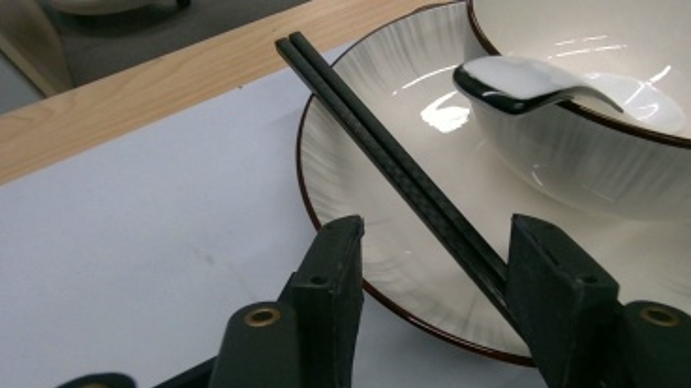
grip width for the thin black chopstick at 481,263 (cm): 1
